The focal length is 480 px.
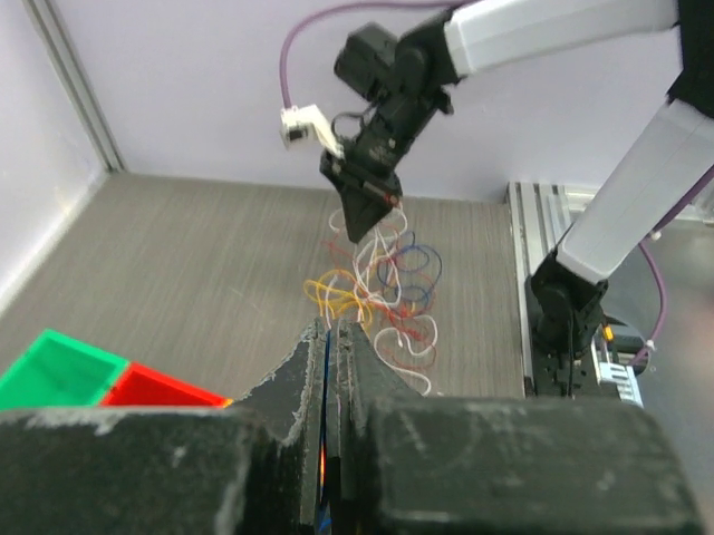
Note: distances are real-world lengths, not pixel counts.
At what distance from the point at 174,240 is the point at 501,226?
0.512 meters

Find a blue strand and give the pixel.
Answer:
[325,373]

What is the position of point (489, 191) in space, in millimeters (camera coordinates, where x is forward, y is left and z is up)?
(849, -230, 133)

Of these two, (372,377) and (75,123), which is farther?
(75,123)

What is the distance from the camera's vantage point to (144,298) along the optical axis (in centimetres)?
67.1

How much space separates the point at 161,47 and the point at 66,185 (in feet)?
0.950

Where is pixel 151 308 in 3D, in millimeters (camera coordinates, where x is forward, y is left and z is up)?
(658, 286, -56)

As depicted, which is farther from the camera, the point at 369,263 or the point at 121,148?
the point at 121,148

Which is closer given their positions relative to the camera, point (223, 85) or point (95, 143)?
point (223, 85)

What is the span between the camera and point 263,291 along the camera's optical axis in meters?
0.677

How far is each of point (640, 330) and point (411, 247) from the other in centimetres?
32.2

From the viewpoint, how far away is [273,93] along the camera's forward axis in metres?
0.760

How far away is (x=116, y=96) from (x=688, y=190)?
2.717ft

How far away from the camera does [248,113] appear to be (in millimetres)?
796

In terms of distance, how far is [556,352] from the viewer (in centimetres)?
58.6

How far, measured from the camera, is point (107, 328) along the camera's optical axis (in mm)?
636

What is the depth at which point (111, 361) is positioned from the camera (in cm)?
51.1

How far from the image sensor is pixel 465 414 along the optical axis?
0.113 feet
